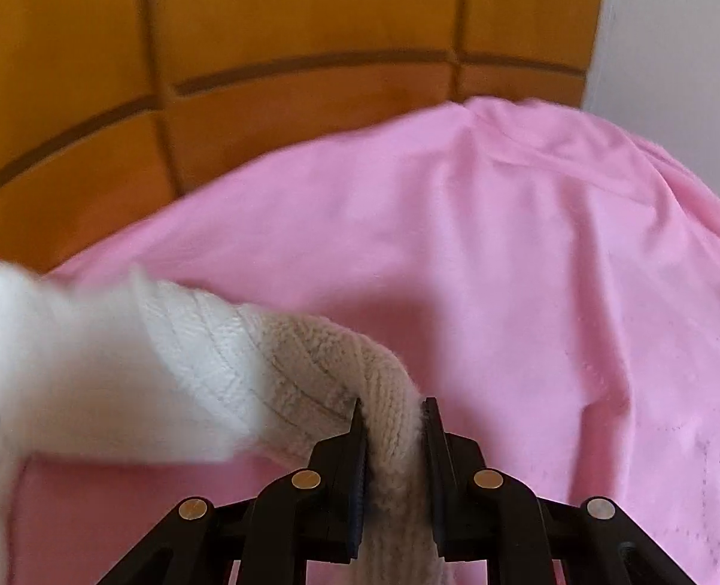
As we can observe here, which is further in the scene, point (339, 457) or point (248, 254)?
point (248, 254)

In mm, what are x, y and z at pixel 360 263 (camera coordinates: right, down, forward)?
(0, -22, 285)

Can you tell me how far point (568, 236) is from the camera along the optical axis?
0.975 ft

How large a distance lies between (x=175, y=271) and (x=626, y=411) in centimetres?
34.7

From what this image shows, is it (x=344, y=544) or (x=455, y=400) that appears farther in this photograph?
(x=455, y=400)

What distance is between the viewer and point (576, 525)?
54mm

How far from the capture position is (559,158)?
1.315 feet

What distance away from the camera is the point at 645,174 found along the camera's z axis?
14.74 inches

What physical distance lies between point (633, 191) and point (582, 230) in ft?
0.527

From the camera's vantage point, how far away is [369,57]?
0.401 meters

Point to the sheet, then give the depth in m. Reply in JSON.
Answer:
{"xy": [516, 278], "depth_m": 0.266}

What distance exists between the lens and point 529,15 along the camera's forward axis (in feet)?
1.427

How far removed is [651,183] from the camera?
365mm

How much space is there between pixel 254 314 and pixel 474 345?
138mm

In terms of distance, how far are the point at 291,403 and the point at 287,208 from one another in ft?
0.748

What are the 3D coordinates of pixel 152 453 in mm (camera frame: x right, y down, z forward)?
(-118, 86, 169)

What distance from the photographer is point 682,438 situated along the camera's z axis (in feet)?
0.516

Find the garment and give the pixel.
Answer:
[96,362]

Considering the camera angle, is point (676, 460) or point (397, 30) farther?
point (397, 30)
